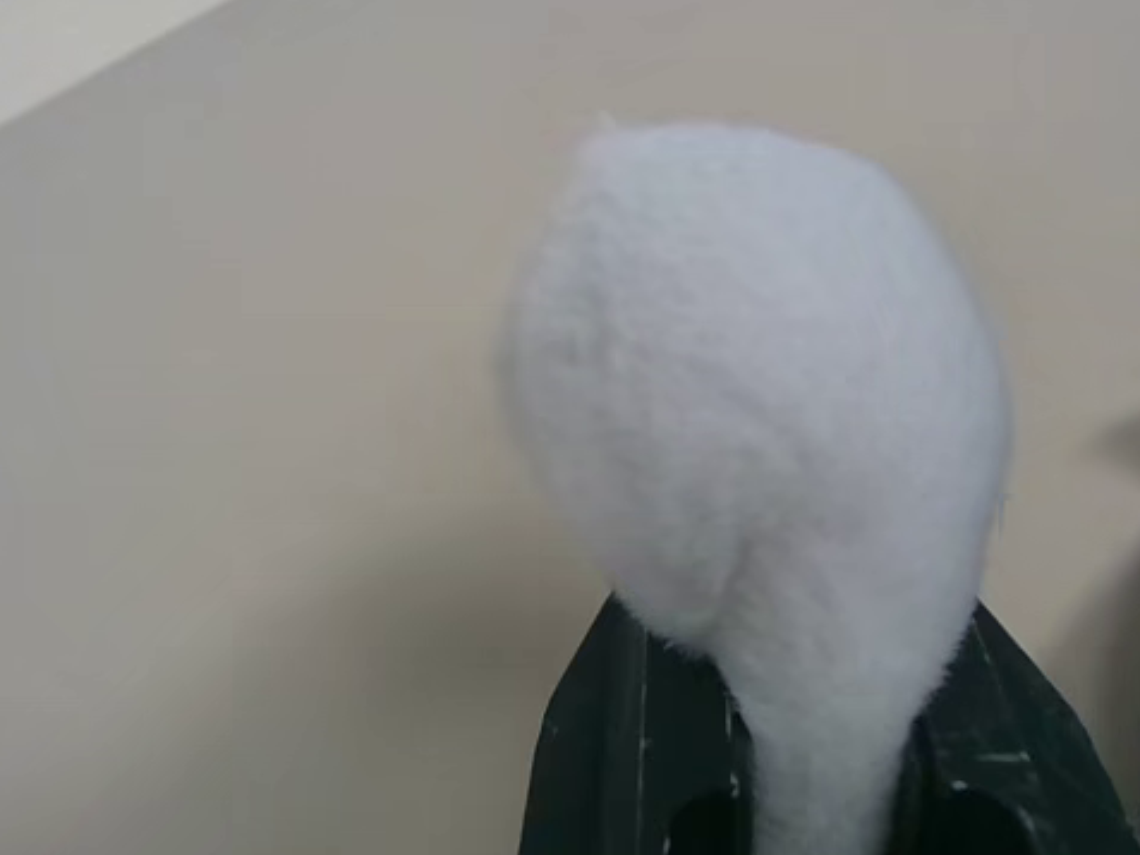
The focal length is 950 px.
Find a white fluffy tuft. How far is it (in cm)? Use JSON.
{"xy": [753, 381], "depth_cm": 6.0}
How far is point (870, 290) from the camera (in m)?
0.064
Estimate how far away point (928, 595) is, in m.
0.063
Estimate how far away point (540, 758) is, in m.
0.062
